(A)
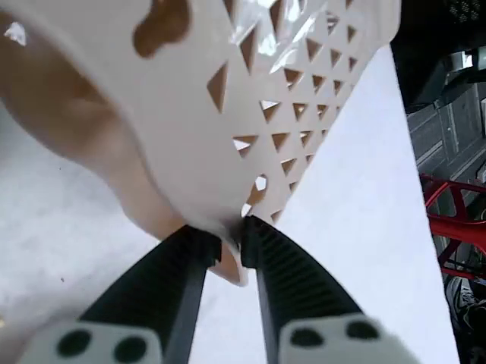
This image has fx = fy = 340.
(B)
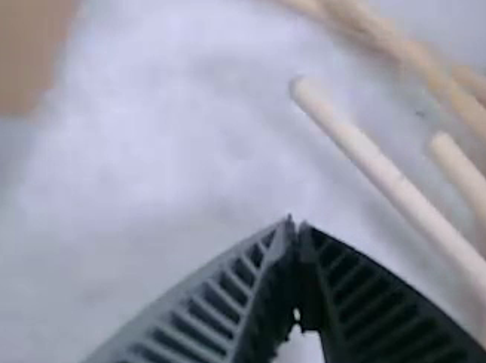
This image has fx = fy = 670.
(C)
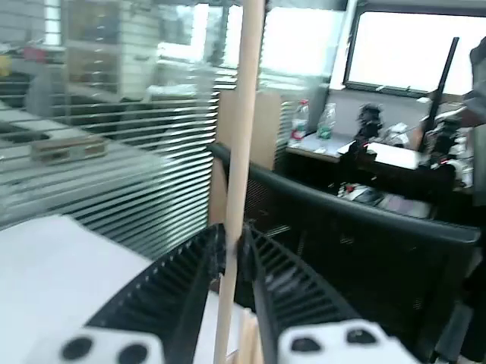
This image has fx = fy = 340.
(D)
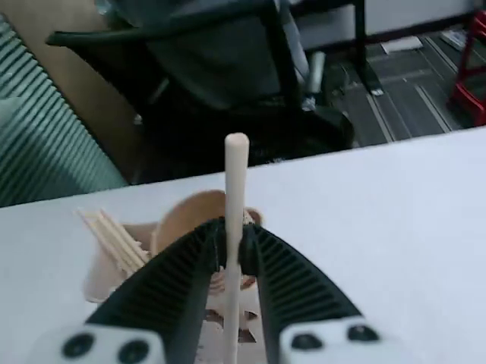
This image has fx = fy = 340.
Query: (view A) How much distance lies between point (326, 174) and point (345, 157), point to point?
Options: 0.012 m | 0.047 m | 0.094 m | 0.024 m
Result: 0.024 m
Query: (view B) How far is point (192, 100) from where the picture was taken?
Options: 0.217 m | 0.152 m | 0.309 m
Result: 0.152 m
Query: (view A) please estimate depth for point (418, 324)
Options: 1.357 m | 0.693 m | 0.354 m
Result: 0.354 m
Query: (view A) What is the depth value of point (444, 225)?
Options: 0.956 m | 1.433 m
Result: 1.433 m
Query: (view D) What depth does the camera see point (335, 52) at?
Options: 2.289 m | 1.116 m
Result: 2.289 m
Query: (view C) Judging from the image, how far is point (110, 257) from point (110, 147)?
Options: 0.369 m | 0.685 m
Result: 0.369 m
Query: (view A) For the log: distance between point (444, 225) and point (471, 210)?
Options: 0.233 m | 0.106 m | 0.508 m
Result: 0.508 m
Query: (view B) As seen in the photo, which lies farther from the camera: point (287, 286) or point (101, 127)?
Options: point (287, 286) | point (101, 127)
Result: point (101, 127)
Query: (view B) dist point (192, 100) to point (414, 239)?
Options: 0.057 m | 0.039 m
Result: 0.057 m
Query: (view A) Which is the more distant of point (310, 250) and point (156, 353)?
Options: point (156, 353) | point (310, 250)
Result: point (310, 250)
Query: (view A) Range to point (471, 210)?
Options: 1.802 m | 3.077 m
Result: 1.802 m
